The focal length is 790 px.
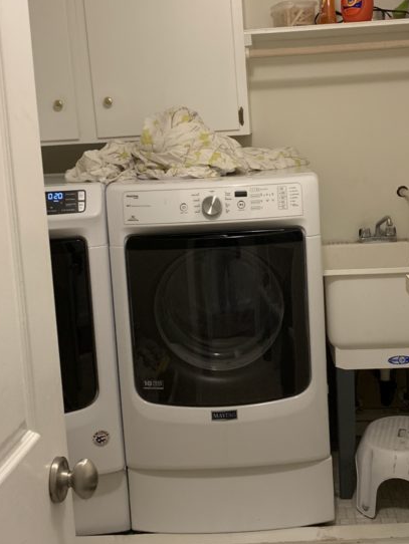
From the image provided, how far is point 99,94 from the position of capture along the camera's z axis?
289cm

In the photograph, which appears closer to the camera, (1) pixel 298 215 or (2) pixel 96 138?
(1) pixel 298 215

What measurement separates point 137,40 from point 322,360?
1322mm

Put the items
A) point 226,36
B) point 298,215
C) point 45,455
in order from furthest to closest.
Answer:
point 226,36, point 298,215, point 45,455

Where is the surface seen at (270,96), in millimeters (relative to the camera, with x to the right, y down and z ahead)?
(266, -703, 3134)

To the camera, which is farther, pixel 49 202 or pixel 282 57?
pixel 282 57

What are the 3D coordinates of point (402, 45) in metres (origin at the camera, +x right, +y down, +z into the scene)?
(0.70, -0.81, 2.75)

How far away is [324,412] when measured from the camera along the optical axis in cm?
252

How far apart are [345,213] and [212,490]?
125cm

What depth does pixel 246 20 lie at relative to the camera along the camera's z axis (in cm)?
310

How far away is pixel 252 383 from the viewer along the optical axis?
2.50 meters

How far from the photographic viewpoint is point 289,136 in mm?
3161

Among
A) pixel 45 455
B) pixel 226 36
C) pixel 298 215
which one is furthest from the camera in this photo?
pixel 226 36

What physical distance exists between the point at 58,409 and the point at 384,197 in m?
2.29

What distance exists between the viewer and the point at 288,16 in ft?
9.36

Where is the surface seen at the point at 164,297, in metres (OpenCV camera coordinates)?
(-0.12, 0.08, 2.50)

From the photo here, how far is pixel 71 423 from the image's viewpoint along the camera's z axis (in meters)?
2.54

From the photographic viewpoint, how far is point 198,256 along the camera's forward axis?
8.05ft

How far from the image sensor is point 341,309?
252cm

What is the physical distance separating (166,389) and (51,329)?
4.77ft

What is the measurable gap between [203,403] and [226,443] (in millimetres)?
146

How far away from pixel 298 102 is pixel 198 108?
0.49m
